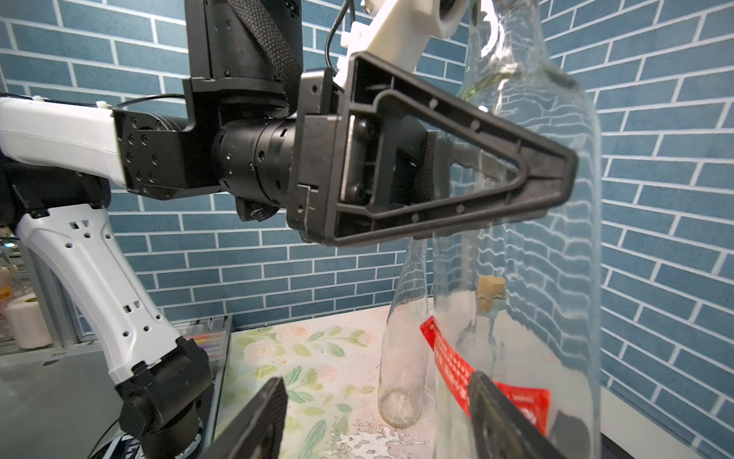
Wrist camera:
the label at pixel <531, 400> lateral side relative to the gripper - Right.
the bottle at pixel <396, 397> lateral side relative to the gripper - Right.
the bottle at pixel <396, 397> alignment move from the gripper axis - Right 0.040 metres, then down 0.327 metres.
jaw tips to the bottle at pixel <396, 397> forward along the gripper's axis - 0.213 metres.
